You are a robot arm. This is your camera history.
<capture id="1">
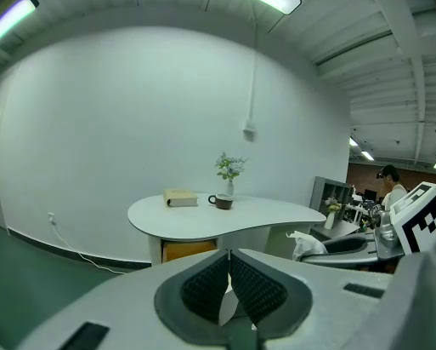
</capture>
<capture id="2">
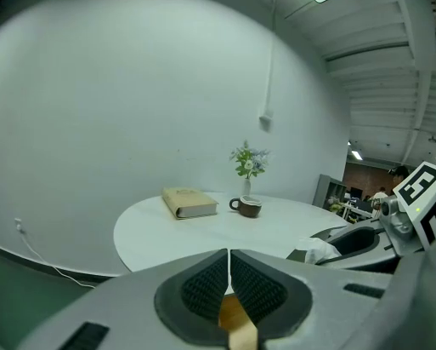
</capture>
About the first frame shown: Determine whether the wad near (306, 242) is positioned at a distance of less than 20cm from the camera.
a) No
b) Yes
b) Yes
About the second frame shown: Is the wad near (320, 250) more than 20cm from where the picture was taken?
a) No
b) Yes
a) No
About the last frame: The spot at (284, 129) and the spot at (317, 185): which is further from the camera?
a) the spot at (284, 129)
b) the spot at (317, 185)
b) the spot at (317, 185)
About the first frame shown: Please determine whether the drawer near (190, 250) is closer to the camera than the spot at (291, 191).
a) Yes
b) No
a) Yes
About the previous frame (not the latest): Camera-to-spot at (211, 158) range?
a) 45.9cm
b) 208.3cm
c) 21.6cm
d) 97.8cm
d) 97.8cm
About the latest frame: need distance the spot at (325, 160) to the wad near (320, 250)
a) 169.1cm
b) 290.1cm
a) 169.1cm
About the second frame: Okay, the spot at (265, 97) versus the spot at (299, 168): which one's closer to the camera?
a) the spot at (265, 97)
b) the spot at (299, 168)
a) the spot at (265, 97)
